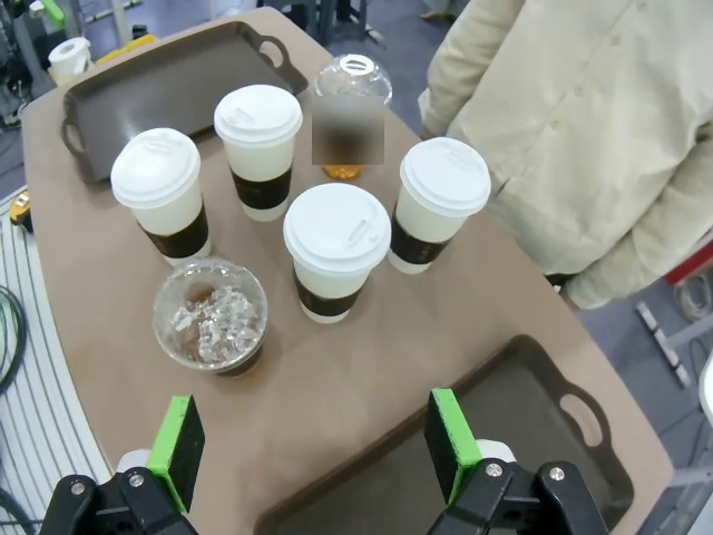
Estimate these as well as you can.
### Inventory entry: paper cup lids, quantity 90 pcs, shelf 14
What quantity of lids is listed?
90 pcs

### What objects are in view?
Cups, trays, a table, a bottle-like container, gripper jaws and a person

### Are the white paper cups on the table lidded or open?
Lidded

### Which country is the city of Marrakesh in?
Morocco

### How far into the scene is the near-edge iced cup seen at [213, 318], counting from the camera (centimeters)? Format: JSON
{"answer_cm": 29.8}

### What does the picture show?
A robot gripper faces a brown table holding several lidded paper cups, a clear cup of ice and two dark trays, with a person in a light jacket standing beside it.

